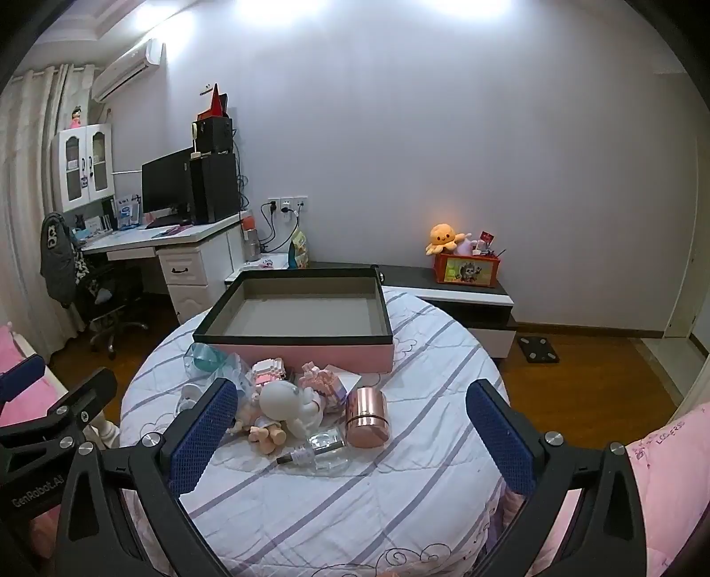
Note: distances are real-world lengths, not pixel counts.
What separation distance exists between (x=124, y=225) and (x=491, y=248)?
2718 mm

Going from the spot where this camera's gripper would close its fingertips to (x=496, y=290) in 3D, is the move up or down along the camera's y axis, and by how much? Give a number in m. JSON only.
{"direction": "up", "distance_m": 0.106}

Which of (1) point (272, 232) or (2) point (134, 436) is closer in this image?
(2) point (134, 436)

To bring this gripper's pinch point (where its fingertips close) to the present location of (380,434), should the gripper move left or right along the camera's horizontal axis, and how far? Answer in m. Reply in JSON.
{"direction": "right", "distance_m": 0.029}

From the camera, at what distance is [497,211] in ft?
4.298

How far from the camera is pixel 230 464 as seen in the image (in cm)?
23.0

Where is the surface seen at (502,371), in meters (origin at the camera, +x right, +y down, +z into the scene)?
(0.830, 0.365, 1.295)

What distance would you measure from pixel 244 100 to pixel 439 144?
1148 millimetres

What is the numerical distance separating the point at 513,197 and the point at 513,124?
1.429ft

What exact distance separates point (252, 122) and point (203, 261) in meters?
0.870

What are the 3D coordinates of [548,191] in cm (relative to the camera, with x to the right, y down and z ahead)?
(115.0, -65.6, 118.1)

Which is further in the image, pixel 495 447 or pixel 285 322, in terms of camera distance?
pixel 285 322

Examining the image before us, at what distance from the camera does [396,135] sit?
3.995 ft

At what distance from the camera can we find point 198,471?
2.54 inches

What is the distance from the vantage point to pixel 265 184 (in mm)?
1440

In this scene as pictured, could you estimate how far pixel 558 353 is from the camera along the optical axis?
1.380m

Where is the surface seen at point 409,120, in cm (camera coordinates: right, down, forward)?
(31.0, -95.5, 116.5)

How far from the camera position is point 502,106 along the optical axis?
39.96 inches

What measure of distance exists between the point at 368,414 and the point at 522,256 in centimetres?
157.8

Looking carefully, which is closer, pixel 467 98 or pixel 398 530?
pixel 398 530

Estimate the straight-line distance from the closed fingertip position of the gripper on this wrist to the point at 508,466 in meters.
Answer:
0.083

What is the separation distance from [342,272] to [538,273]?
4.881ft

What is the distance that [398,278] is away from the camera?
54.46 inches

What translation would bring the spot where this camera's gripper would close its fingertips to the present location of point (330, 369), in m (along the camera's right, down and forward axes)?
(-0.026, 0.047, 0.217)

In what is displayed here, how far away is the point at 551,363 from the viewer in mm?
1310

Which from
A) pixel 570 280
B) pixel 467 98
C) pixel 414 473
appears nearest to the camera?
pixel 414 473

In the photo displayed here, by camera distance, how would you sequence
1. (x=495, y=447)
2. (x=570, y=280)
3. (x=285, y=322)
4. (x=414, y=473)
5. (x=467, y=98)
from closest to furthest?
(x=495, y=447), (x=414, y=473), (x=285, y=322), (x=467, y=98), (x=570, y=280)
